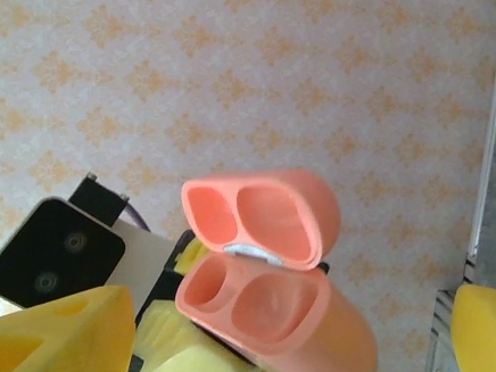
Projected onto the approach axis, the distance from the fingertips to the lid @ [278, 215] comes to 2 centimeters.
